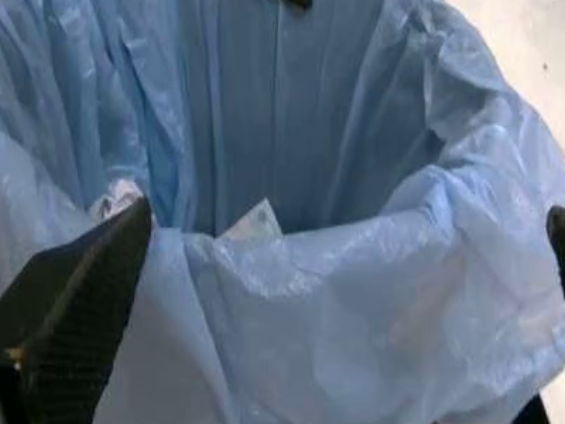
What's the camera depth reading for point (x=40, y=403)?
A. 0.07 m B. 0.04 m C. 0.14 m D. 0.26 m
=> A.
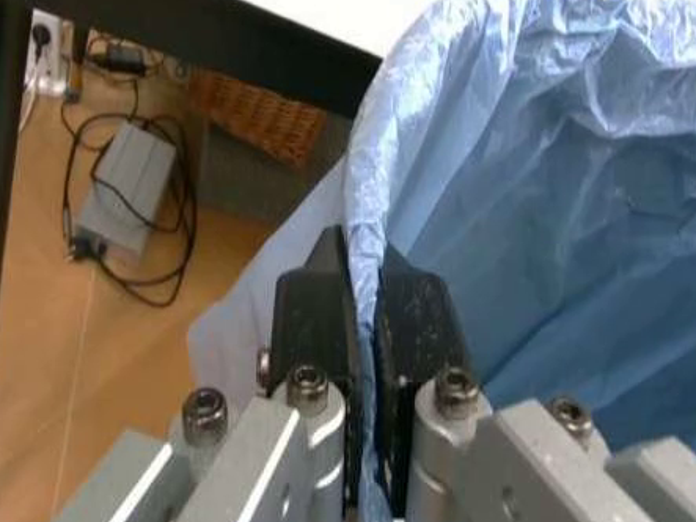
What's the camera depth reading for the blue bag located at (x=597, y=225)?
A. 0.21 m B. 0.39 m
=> A.
